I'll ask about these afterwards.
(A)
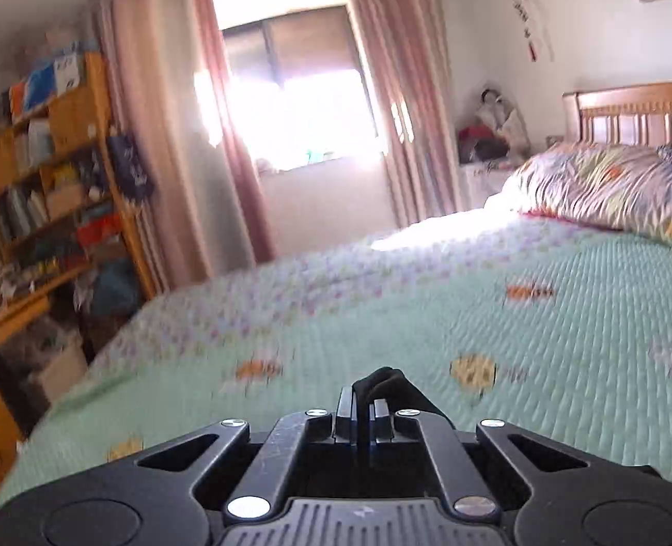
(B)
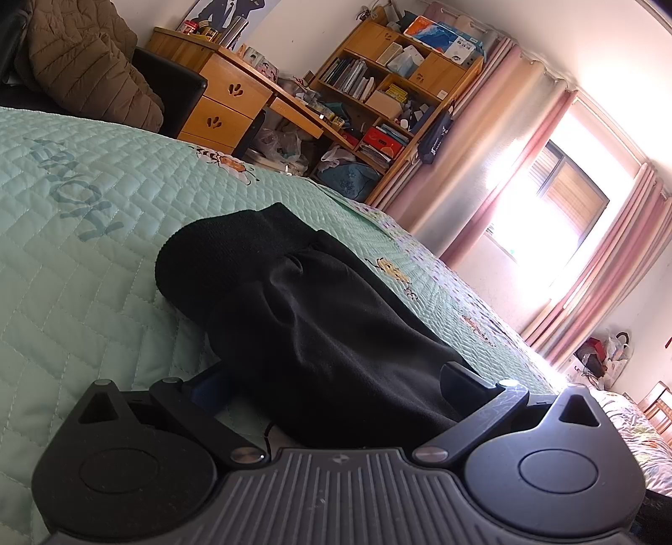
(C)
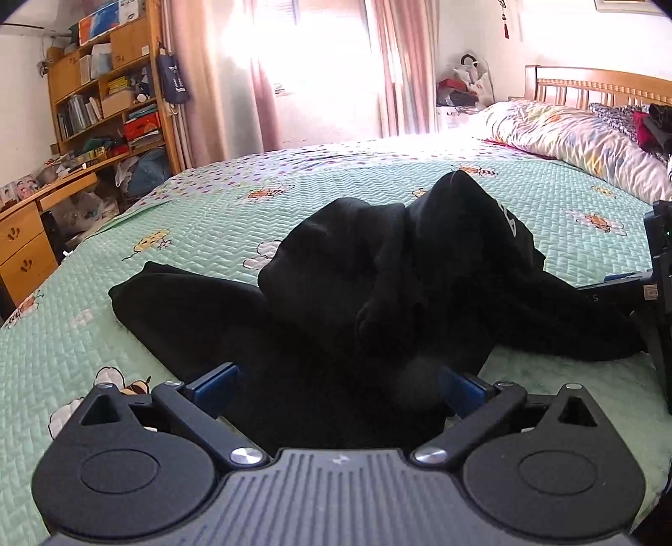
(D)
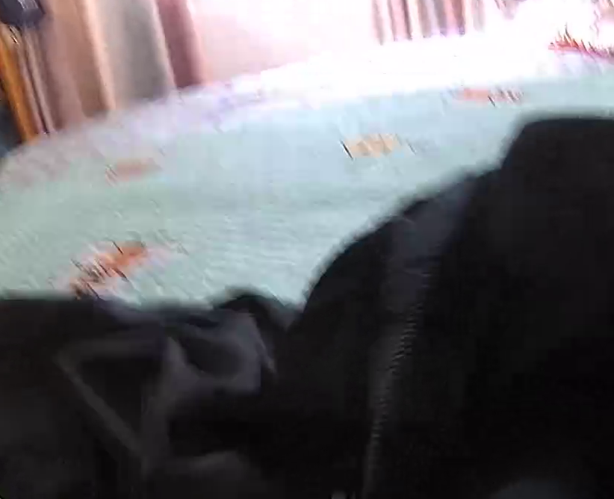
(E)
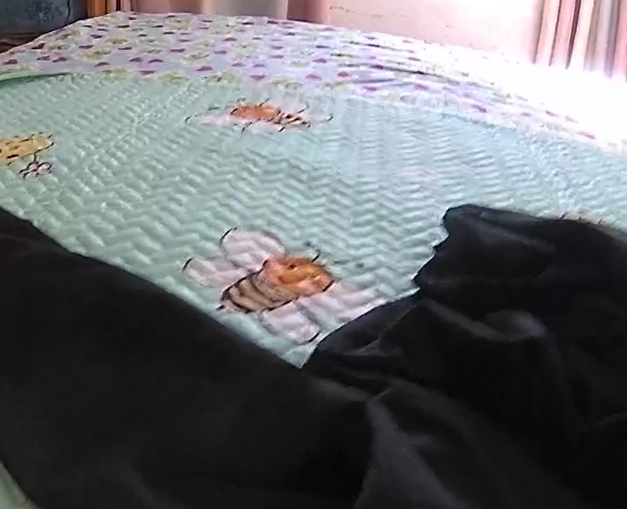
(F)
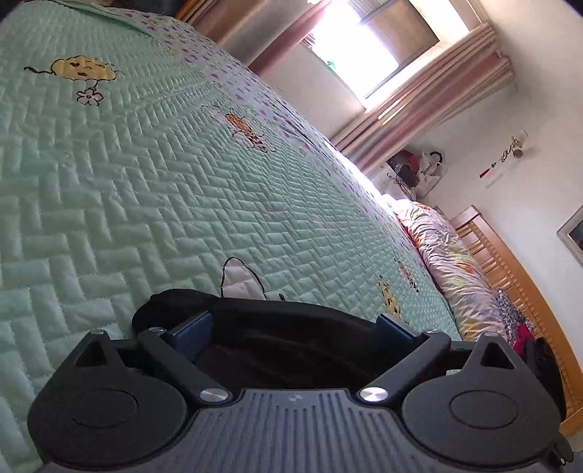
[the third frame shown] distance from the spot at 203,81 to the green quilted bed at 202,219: 1.92 m.
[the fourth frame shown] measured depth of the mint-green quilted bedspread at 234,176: 0.67 m.
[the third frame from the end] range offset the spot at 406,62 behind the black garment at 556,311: 1.21 m.
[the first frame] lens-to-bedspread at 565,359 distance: 0.49 m.
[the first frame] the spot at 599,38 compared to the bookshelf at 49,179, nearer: The spot at 599,38.
